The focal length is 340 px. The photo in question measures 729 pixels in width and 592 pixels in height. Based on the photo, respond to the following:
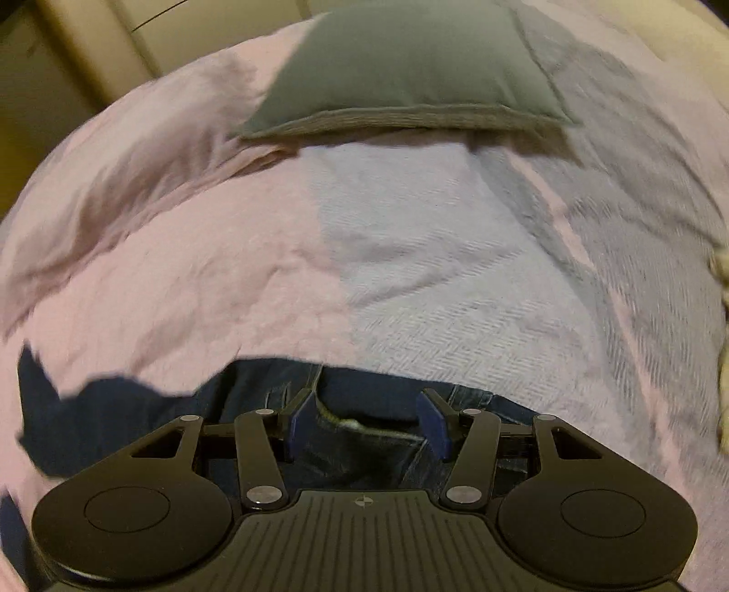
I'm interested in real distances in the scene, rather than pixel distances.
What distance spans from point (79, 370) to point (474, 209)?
51.6cm

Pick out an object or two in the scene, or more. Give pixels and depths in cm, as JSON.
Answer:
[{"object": "grey-green pillow", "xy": [401, 68], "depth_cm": 29.9}]

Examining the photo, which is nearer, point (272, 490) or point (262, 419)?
point (272, 490)

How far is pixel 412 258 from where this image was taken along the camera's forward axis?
28.6cm

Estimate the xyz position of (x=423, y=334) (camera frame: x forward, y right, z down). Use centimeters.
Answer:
(25.8, 5.0, 1.0)

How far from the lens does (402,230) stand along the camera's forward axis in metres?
0.298

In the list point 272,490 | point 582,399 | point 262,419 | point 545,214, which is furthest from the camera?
point 545,214

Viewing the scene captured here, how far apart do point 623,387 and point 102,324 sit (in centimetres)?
56.6

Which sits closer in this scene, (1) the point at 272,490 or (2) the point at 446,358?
(1) the point at 272,490

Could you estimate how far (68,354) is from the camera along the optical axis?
14.00 inches

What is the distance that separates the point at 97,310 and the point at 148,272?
0.359 feet

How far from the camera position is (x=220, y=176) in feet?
1.294

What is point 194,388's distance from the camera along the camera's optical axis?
0.945 feet

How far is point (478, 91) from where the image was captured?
288 mm

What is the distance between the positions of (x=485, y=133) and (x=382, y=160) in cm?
12.8

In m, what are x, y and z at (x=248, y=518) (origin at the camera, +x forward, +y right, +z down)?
(0.051, -0.019, 0.035)

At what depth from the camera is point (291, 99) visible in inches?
13.79

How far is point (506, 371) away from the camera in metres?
0.228
